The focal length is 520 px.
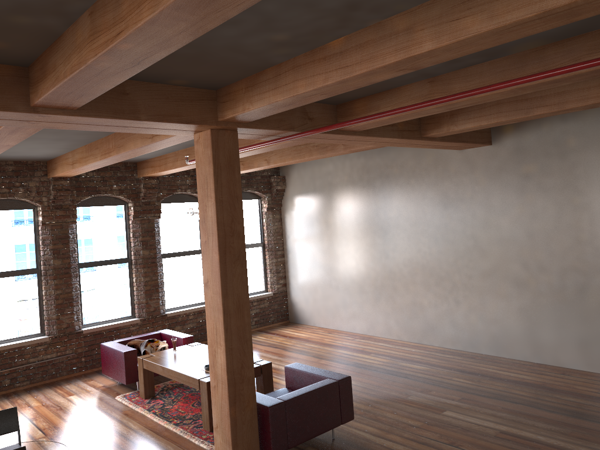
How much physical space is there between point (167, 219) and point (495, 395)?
6231mm

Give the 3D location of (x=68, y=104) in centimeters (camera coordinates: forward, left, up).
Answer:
(347, 155, 64)

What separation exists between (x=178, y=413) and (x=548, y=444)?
3.99m

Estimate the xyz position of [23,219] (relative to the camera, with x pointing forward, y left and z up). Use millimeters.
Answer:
(8024, 4271, -285)

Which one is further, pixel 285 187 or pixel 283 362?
pixel 285 187

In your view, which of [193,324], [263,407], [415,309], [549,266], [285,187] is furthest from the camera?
[285,187]

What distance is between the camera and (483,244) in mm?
7705

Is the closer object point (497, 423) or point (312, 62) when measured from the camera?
point (312, 62)

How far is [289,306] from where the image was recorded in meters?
11.1

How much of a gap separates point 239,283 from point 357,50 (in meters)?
2.35

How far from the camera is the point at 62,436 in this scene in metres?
5.78

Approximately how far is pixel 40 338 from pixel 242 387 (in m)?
4.79

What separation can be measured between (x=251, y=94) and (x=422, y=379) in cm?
465

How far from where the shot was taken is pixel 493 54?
396 cm

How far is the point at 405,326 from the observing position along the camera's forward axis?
8.83 metres

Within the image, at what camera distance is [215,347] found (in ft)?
15.1

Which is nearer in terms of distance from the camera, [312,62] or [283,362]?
[312,62]

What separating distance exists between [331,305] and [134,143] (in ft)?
18.8

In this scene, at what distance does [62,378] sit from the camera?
8.03 m

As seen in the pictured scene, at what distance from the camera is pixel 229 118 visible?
14.2 feet

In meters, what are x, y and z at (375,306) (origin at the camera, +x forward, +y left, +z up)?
(9.30, -1.36, -1.89)

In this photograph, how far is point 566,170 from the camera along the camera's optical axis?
6.79 metres

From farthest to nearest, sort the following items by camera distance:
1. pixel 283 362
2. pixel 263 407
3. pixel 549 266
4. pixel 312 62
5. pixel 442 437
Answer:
1. pixel 283 362
2. pixel 549 266
3. pixel 442 437
4. pixel 263 407
5. pixel 312 62
